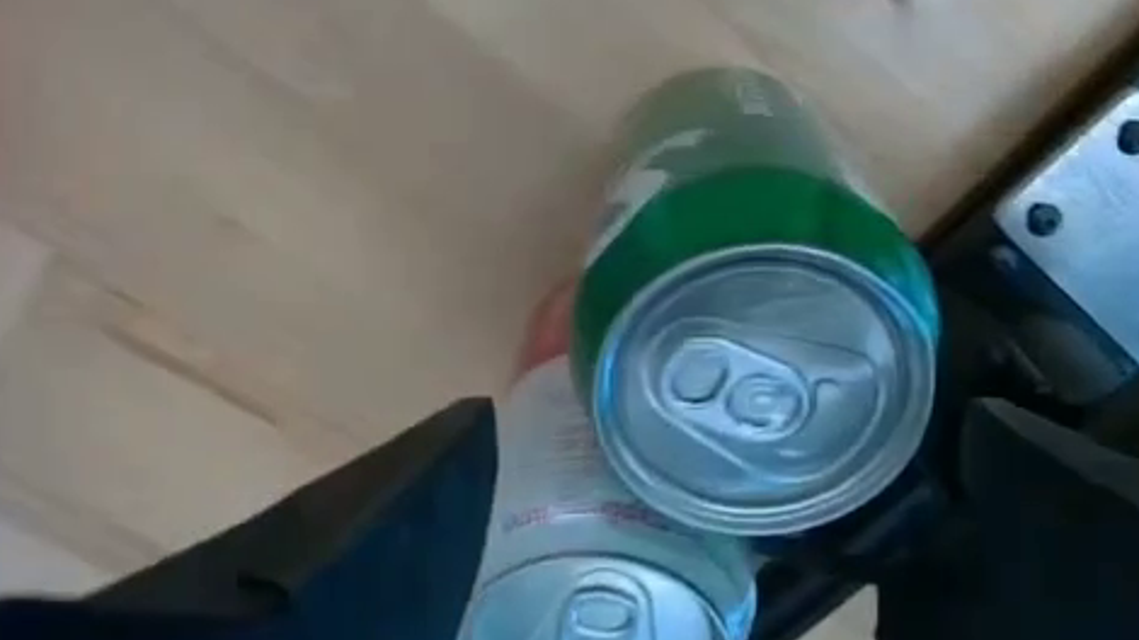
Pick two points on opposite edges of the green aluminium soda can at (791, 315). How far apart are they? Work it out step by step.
Actual size ≈ 5.7 cm
Edges: (588, 264), (934, 351)
Size in pixels = √((934 - 588)² + (351 - 264)²) = 357 px
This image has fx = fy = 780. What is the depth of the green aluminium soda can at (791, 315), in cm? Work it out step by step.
Depth = focal length · actual size / size in pixels = 780 · 5.7 / 357 = 12.5 cm
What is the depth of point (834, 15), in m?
0.218
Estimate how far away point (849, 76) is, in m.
0.225
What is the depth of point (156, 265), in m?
0.254
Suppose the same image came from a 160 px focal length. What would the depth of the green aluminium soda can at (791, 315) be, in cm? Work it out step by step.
Depth = focal length · actual size / size in pixels = 160 · 5.7 / 357 = 2.6 cm
